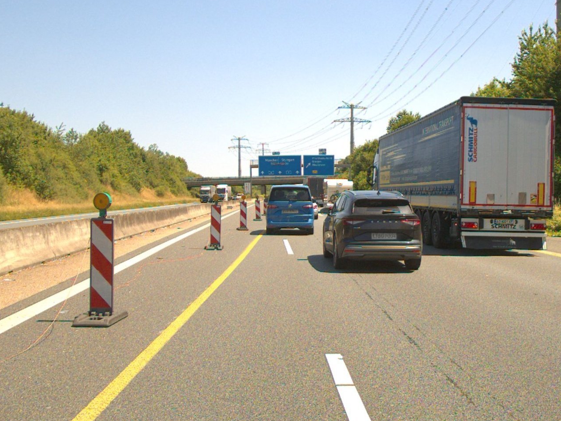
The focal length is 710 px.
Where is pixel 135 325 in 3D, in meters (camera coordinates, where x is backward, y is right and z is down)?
(-8.41, -1.67, 1.27)

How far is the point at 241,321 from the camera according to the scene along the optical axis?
870 centimetres

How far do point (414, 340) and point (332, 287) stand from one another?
14.0 feet

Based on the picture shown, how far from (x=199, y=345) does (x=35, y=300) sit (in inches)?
159

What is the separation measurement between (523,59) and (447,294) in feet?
165

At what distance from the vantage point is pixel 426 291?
11068mm

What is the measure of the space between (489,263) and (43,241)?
10.2 meters

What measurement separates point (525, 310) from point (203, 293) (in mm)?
4772

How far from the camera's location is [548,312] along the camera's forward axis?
9.32 metres

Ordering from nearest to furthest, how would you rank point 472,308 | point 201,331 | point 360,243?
point 201,331 < point 472,308 < point 360,243

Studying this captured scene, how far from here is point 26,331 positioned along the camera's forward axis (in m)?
8.08

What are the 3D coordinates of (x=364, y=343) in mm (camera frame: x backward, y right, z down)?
(-7364, 868, 1310)

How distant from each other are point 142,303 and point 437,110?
13.8 metres

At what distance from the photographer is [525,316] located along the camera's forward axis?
8.97m

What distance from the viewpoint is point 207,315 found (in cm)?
913

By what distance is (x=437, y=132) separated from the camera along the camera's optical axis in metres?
21.3

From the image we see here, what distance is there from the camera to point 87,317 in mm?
8668

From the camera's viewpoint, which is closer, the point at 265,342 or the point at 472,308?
the point at 265,342

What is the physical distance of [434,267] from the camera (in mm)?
15071

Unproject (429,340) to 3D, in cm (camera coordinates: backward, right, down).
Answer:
(-750, 158, 132)

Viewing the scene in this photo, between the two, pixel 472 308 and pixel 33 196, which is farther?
pixel 33 196

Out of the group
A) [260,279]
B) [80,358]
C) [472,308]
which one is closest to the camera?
[80,358]

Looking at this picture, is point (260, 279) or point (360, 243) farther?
point (360, 243)
